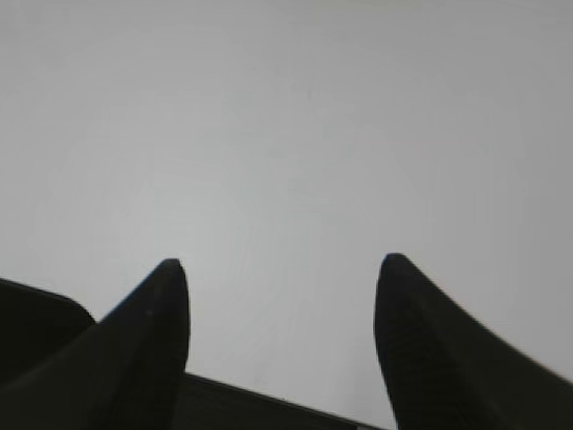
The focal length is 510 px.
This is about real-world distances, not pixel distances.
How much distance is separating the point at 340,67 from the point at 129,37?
18.3cm

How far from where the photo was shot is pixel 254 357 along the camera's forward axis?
0.323 metres

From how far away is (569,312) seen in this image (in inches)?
13.48

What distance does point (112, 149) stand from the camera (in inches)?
15.18

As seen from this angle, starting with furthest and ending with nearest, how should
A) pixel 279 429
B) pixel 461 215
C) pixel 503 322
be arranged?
1. pixel 461 215
2. pixel 503 322
3. pixel 279 429

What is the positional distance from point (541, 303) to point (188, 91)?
0.301 m

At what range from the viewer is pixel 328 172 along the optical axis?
0.382 meters

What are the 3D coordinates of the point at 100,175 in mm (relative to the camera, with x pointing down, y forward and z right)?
(-29, 375, -136)

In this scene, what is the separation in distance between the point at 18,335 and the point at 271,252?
165 mm

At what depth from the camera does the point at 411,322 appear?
96 millimetres

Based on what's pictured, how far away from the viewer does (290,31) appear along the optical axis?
445 mm

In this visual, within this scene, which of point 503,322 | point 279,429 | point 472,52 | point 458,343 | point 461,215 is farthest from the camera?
point 472,52

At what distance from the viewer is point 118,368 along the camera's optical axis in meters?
0.077

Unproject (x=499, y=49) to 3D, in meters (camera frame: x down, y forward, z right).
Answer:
(-0.143, 0.442, 0.185)

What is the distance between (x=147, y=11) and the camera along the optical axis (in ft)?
1.479

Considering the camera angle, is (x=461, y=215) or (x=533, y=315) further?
(x=461, y=215)

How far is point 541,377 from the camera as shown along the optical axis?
0.074 m

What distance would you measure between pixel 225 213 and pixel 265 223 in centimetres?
2.9

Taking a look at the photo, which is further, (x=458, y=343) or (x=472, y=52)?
(x=472, y=52)

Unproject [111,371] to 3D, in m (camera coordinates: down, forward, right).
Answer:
(0.023, 0.076, -0.025)

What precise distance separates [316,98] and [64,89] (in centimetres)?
20.1

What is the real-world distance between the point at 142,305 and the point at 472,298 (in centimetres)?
29.3

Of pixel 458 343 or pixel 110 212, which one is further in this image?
pixel 110 212
